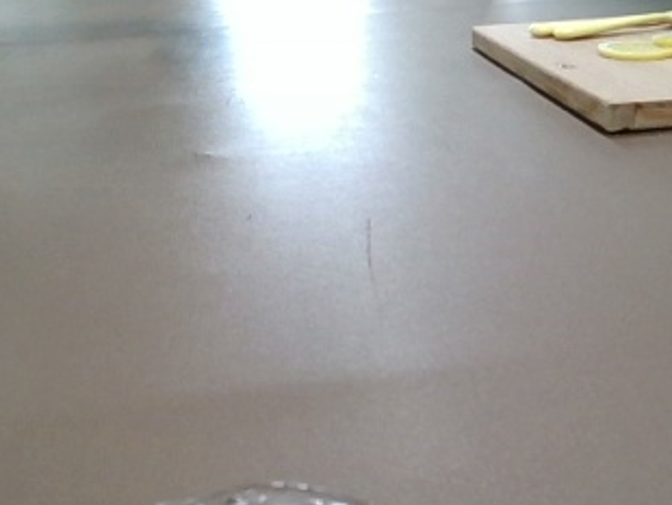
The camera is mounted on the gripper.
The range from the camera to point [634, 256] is 32.4 cm.
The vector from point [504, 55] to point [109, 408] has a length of 51.8 cm.
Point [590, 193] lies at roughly 39.5 cm from the camera.
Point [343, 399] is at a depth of 24.4 cm.
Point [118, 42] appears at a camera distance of 97.5 cm.
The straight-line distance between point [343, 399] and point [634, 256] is 14.6 cm.
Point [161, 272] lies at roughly 34.7 cm from the camera.
